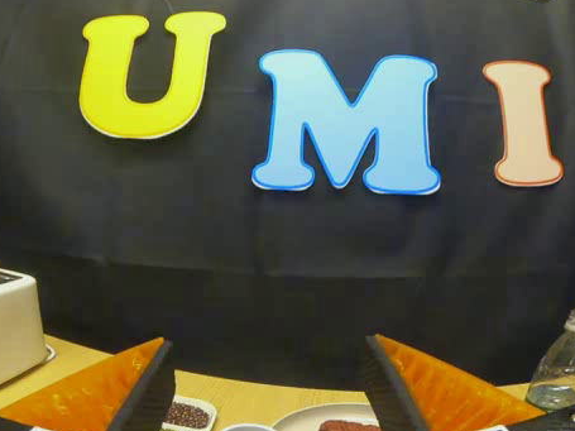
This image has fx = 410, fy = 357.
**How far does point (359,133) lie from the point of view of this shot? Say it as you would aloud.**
Seventy centimetres

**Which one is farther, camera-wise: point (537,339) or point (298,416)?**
Point (537,339)

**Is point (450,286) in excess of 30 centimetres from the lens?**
Yes

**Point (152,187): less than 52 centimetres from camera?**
No

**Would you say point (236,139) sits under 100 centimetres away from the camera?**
Yes

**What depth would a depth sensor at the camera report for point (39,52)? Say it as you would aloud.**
Seventy-five centimetres

